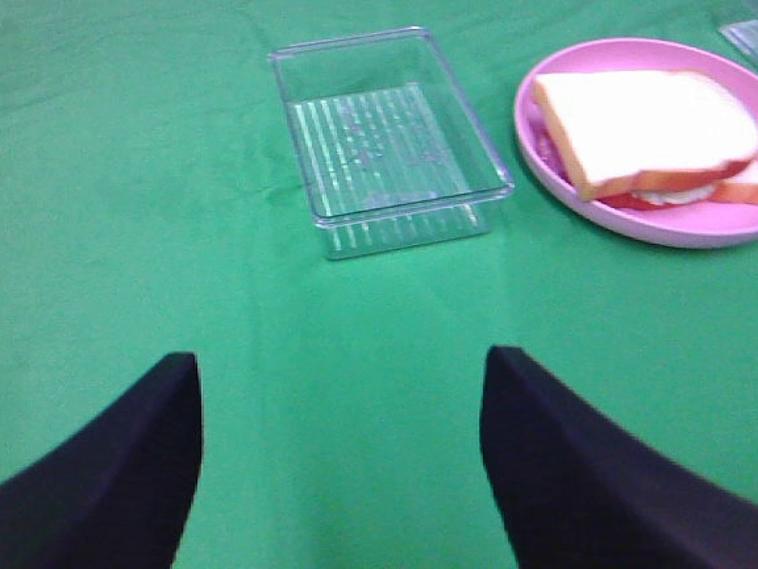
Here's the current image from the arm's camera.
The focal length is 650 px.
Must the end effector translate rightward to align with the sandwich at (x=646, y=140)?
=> yes
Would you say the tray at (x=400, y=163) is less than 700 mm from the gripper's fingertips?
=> yes
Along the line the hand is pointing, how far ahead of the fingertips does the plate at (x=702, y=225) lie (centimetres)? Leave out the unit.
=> 31.2
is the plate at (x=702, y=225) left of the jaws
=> no
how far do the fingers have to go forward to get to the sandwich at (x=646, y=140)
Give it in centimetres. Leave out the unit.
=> 33.5
